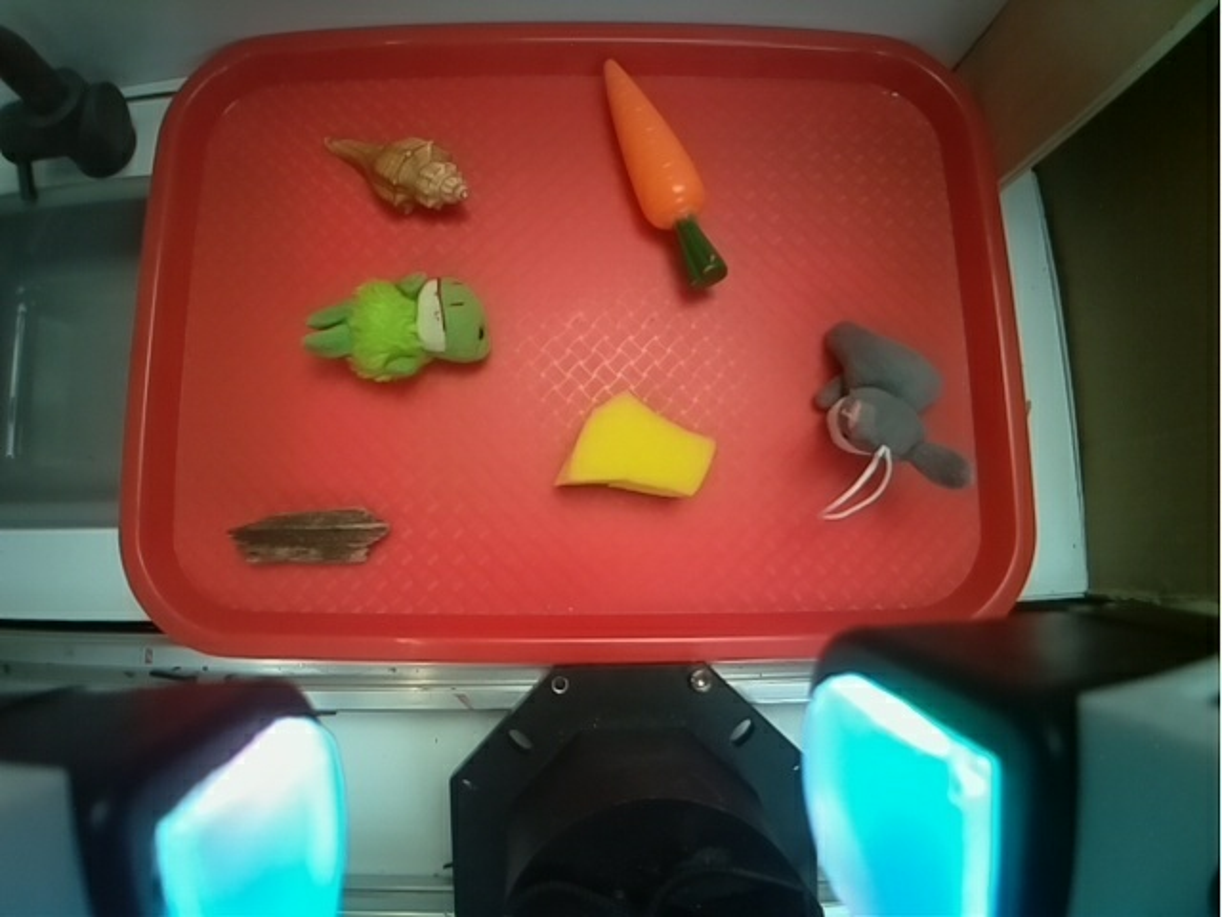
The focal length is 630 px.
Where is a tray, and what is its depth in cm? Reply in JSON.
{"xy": [837, 148], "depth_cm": 29.9}
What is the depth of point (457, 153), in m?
0.296
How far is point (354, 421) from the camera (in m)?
0.285
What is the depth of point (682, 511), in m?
0.284
